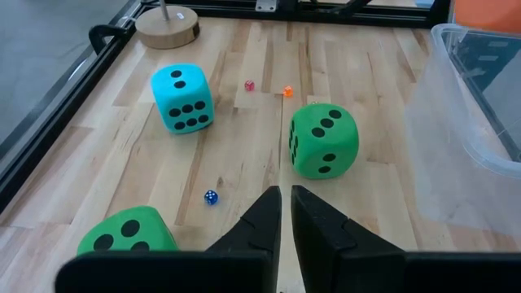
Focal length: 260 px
(1) After rotating the photo 90 degrees clockwise, is the teal die at (180, 85) higher or lower than the orange die at (288, 89)?
A) lower
B) higher
Solution: B
(2) Splitting the image with a vertical line between the teal die at (180, 85) and the orange die at (288, 89), is the teal die at (180, 85) in the right or left part?
A) left
B) right
Solution: A
(3) Seen from the wrist camera, should the robot steer its gripper left or right to retreat from the bright green die at (322, 127)?
A) right
B) left
Solution: B
